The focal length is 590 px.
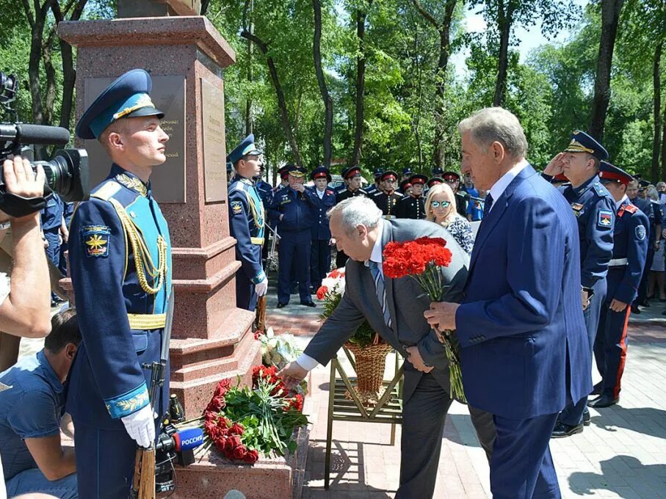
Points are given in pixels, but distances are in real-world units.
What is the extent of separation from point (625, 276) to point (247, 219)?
3562mm

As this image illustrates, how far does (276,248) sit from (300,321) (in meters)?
3.86

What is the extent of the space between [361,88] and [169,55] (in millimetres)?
17356

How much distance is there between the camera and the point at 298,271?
33.9 feet

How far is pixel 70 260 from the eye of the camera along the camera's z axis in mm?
2404

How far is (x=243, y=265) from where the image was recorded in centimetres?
543

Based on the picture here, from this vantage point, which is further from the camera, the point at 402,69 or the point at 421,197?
the point at 402,69

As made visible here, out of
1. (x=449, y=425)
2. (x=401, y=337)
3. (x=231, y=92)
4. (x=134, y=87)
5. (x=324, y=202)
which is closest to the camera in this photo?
(x=134, y=87)

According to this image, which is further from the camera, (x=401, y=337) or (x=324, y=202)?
(x=324, y=202)

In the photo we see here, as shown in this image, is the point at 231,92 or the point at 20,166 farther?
the point at 231,92

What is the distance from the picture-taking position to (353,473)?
4.16 m

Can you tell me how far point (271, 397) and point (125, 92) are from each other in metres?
2.17

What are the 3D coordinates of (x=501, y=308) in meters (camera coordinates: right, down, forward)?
(0.72, 0.25, 2.53)

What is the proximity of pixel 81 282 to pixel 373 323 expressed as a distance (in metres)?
1.78

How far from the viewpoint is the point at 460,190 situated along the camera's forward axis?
14695 millimetres

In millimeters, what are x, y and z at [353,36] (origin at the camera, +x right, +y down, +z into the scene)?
(664, -6910, 19264)

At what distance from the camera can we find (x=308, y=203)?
35.1 ft

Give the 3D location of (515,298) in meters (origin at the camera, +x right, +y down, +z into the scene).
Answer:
(0.77, 0.20, 2.51)

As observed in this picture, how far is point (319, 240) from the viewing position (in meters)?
11.3

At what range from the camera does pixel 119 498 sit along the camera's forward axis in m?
2.52

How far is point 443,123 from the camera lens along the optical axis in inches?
995

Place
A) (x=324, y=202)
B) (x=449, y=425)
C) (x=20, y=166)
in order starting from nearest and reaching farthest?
1. (x=20, y=166)
2. (x=449, y=425)
3. (x=324, y=202)

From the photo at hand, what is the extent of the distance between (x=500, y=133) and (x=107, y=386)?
201cm
